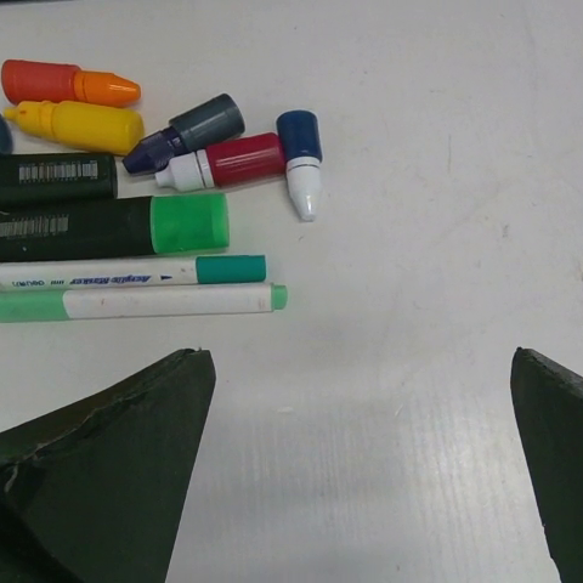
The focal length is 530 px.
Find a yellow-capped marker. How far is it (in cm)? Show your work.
Position in the image: (94, 128)
Edge pixels: (3, 114), (143, 135)
Apparent size = sqrt((143 - 3)^2 + (135 - 114)^2) = 142 px
Real size: about 6.3 cm
Distance = focal length * real size / apparent size = 530 * 6.3 / 142 = 23.5 cm
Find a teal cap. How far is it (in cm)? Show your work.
Position in the image: (219, 267)
Edge pixels: (197, 269), (266, 269)
Apparent size = 266 - 197 = 69 px
Real size: about 3.0 cm
Distance = focal length * real size / apparent size = 530 * 3.0 / 69 = 23.0 cm
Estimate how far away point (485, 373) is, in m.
0.241
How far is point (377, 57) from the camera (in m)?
0.295
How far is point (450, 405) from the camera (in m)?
0.234
